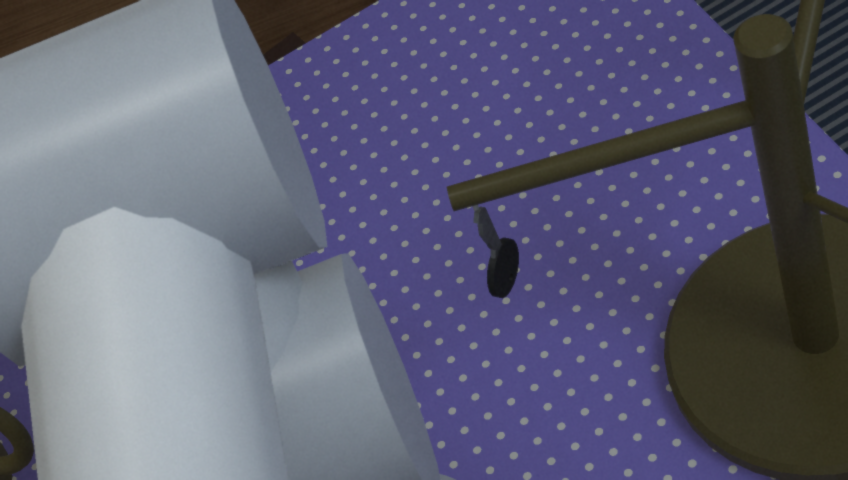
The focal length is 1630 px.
How far does the camera sit from the key at (500, 256)?
Answer:
67.8 centimetres
Assess if point (101, 385) is at a larger distance from the camera than point (666, 345).
Answer:
no
Tell which is farther away: point (698, 413) or point (294, 118).
Answer:
point (294, 118)
Judging from the image, how far is the key at (500, 256) from point (698, 413)?
Answer:
14.5 centimetres
Say how far point (294, 118) is from point (264, 233).
Answer:
44.9 centimetres
